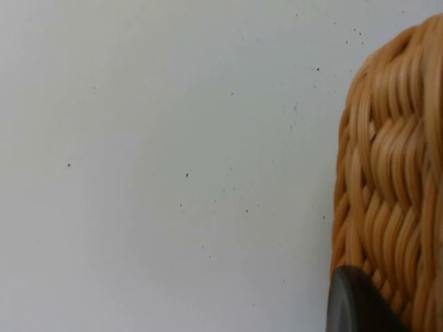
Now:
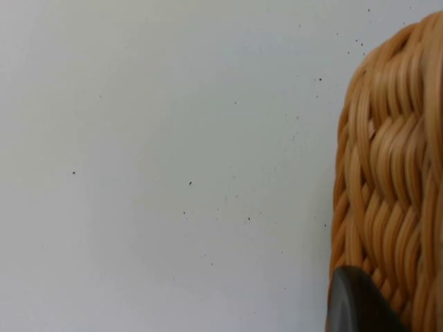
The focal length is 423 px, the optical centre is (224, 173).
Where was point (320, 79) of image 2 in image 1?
[318, 69]
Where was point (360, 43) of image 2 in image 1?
[359, 32]
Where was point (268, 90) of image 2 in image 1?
[266, 81]
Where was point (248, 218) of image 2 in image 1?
[246, 211]
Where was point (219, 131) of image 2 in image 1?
[215, 122]
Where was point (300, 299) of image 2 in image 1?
[300, 292]
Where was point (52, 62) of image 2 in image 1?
[43, 53]
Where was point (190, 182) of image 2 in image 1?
[186, 174]
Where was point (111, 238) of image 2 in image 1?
[106, 233]
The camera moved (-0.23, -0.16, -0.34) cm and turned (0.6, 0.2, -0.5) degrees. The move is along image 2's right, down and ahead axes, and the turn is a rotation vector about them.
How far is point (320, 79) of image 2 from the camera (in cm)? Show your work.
Match in image 1: (318, 69)
Lens distortion: small
Without the rotation = (318, 69) rotated by (-0.6, -0.2, 0.5) degrees = (317, 75)
Parallax in y = 75 − 79 = -4 px, too small to triangulate
Depth by eye ≈ 22.7 cm
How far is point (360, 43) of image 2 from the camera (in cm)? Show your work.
Match in image 1: (359, 32)
Lens distortion: small
Without the rotation = (359, 32) rotated by (-0.6, -0.2, 0.5) degrees = (358, 38)
Parallax in y = 38 − 43 = -5 px, too small to triangulate
Depth by eye ≈ 23.6 cm
